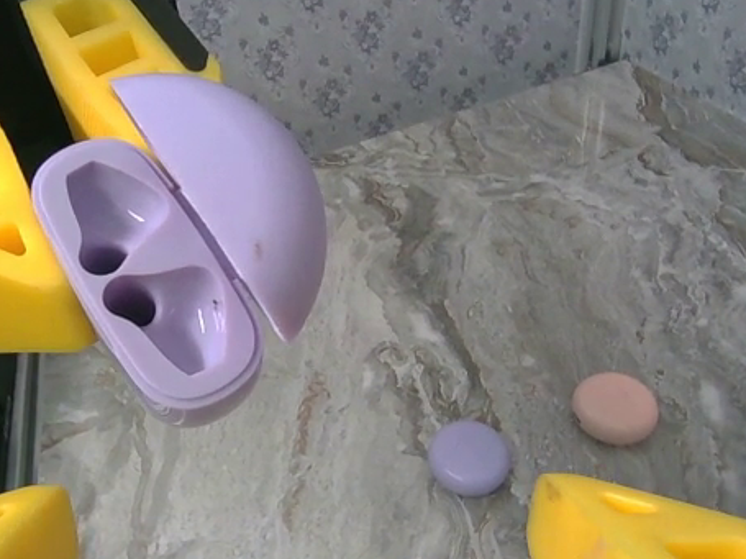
Query: Would translating the pink disc seen at column 615, row 410 in the image's +x direction increase its horizontal distance from the gripper?
Result: Yes
Query: quick check: the lavender disc seen at column 471, row 456 to the left of gripper?
Result: No
